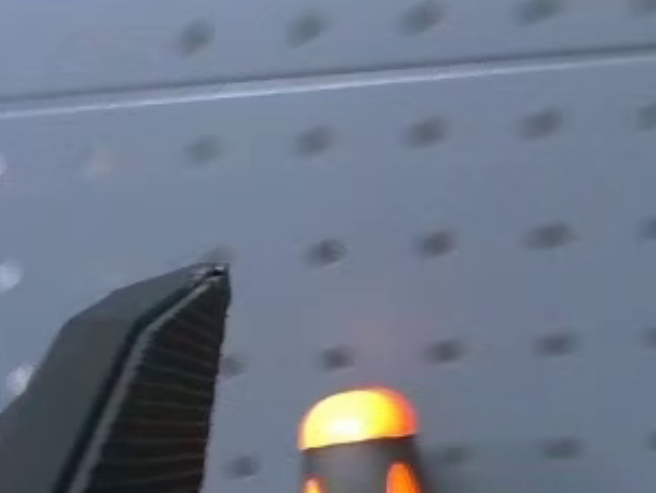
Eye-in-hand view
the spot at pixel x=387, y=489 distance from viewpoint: 17.9 centimeters
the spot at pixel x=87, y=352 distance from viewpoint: 8.0 centimeters
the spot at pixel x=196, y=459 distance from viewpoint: 9.4 centimeters
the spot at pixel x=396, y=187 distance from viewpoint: 20.0 centimeters
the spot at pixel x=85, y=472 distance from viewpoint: 6.8 centimeters
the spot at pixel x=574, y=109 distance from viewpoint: 19.0 centimeters
